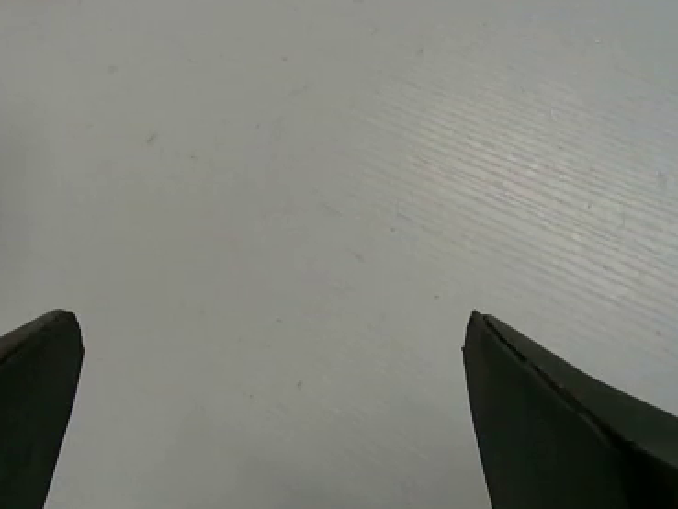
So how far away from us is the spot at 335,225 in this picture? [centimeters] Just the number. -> 32.4
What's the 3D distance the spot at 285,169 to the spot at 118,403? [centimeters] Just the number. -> 13.8
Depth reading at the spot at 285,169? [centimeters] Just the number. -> 33.5
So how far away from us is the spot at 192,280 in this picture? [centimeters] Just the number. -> 34.0
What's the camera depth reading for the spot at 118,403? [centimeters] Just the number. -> 34.3
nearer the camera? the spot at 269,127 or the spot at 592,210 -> spot at 592,210
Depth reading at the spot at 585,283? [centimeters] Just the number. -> 29.1
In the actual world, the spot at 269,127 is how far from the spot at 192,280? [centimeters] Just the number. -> 8.1
